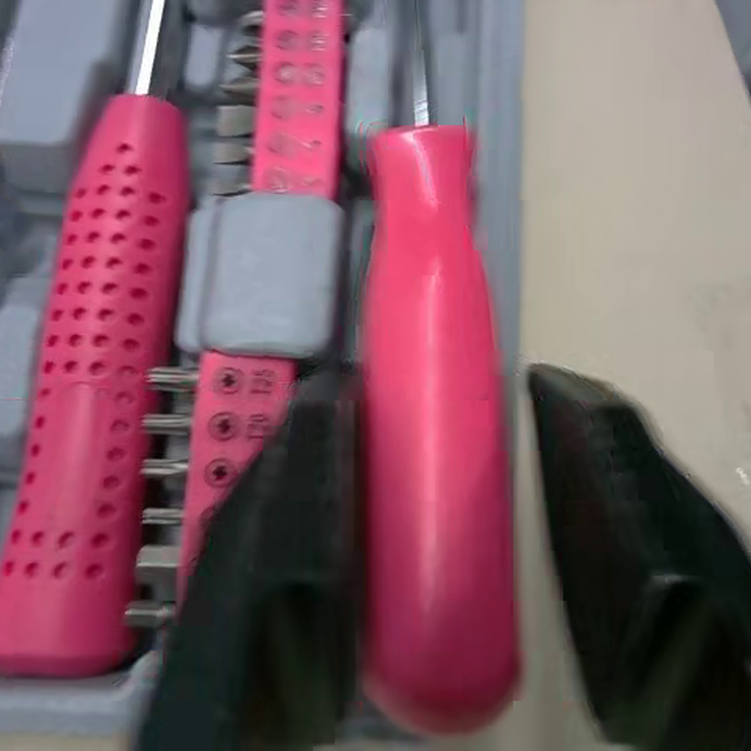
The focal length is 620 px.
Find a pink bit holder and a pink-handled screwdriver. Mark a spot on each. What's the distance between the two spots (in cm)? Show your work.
Pink bit holder: at (282, 185), depth ≈ 10.8 cm
Pink-handled screwdriver: at (437, 515), depth ≈ 7.9 cm
Difference in the image plane ≈ 5.8 cm
Depth difference = 10.8 - 7.9 = 2.9 cm
Distance = √(difference in the image plane² + depth difference²) = √(5.8² + 2.9²) = 6.5 cm
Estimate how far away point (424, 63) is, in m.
0.12
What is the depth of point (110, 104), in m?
0.11
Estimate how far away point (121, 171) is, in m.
0.11
